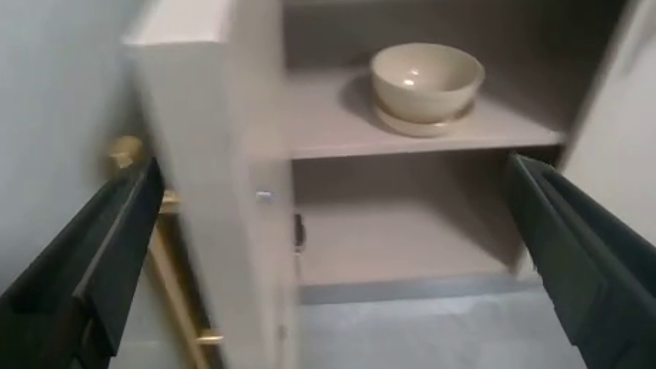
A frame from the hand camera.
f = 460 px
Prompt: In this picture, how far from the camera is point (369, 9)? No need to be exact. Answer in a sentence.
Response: The range from the camera to point (369, 9) is 39 inches.

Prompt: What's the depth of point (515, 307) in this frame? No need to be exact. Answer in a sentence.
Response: The scene depth at point (515, 307) is 37 inches.

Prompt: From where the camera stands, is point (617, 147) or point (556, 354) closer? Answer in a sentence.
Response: When point (617, 147) and point (556, 354) are compared by distance to the camera, the closer is point (617, 147).

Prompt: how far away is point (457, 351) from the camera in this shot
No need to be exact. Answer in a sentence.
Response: Seen from the camera, point (457, 351) lies at a depth of 35 inches.

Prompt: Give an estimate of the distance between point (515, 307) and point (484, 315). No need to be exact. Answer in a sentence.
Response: Point (515, 307) and point (484, 315) sit about 3 inches from each other.

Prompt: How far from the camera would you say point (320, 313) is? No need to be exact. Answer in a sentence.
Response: The camera sees point (320, 313) at a depth of 37 inches.

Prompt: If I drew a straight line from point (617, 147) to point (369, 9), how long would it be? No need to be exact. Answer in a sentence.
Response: The real-world distance between point (617, 147) and point (369, 9) is approximately 22 inches.

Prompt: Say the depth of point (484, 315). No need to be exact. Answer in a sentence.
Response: The camera's distance to point (484, 315) comes out to 37 inches.

